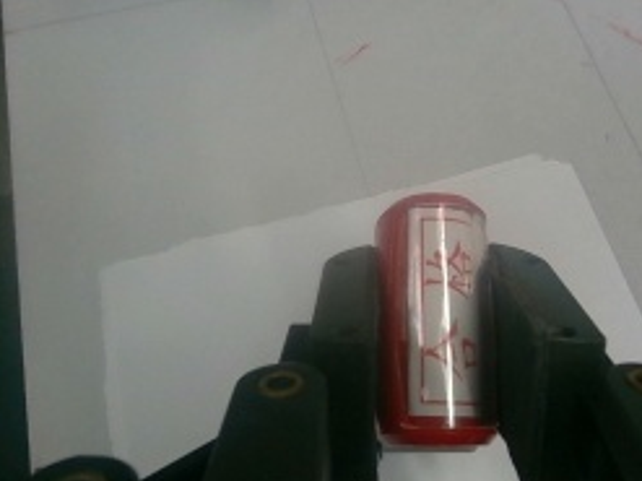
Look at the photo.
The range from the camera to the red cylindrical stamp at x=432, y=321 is 0.090 meters.
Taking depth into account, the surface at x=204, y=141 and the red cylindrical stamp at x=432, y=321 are 0.122 meters apart.
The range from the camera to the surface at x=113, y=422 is 0.156 meters.
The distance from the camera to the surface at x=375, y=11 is 0.207 meters.
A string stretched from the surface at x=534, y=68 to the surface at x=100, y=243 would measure 0.154 meters.
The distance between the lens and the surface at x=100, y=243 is 0.177 meters.
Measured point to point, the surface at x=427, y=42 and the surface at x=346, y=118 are 0.043 meters apart.
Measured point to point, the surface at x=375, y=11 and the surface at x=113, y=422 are 0.160 meters apart.
